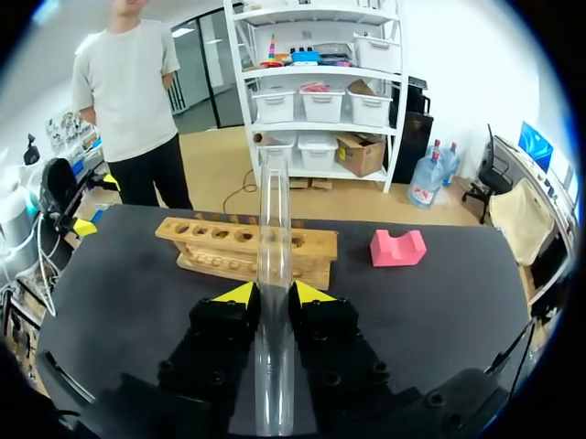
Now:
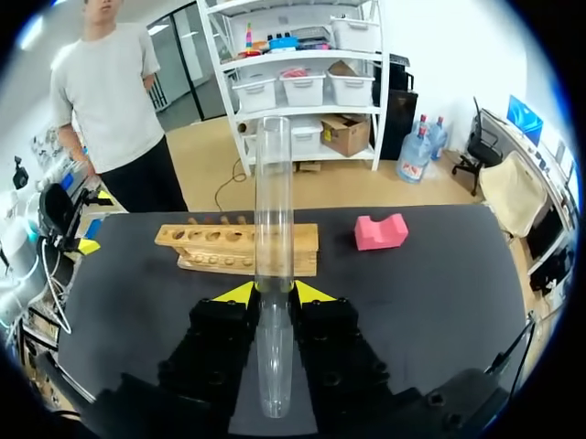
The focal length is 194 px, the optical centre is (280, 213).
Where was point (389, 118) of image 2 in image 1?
[404, 140]
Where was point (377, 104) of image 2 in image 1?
[393, 126]
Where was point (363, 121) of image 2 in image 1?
[378, 141]
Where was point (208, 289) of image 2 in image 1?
[208, 290]
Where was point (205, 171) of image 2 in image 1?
[216, 178]
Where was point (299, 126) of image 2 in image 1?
[315, 142]
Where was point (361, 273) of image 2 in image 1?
[375, 290]
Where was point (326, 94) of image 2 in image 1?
[344, 112]
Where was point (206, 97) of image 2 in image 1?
[224, 105]
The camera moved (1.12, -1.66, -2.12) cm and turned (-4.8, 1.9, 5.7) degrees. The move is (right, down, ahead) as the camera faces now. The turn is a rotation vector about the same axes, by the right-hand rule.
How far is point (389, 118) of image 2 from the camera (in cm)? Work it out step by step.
Match in image 1: (404, 140)
Lens distortion: too large to triangulate
Depth ≈ 129.0 cm
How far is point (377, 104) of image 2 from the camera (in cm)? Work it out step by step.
Match in image 1: (393, 126)
Lens distortion: too large to triangulate
Depth ≈ 116.4 cm
